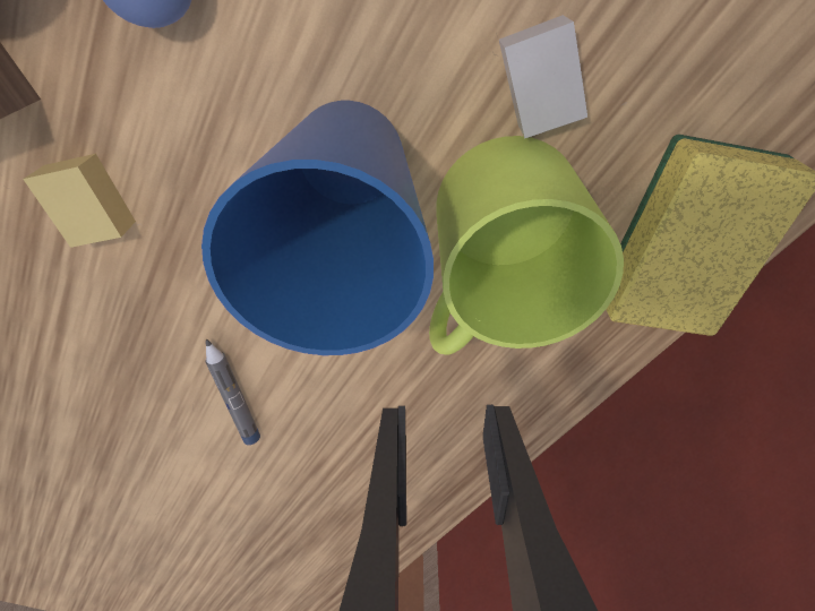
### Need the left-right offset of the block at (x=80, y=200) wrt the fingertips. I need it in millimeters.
Left by 184 mm

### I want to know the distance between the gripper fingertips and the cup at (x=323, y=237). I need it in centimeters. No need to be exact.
15 cm

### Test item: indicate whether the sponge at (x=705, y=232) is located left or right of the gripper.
Right

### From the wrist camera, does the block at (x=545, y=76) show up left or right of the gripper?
Right

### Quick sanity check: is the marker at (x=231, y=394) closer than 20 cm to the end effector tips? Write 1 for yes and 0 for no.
0

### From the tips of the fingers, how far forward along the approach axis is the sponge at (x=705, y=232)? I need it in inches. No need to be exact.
6 in

